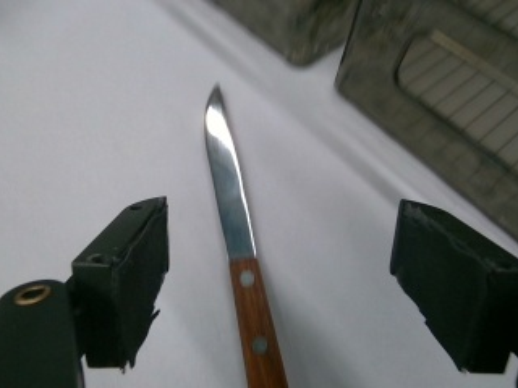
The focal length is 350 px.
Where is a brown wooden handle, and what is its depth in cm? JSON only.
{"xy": [264, 364], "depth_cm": 13.4}
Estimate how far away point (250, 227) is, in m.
0.167
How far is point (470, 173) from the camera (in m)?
0.162
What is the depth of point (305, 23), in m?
0.192
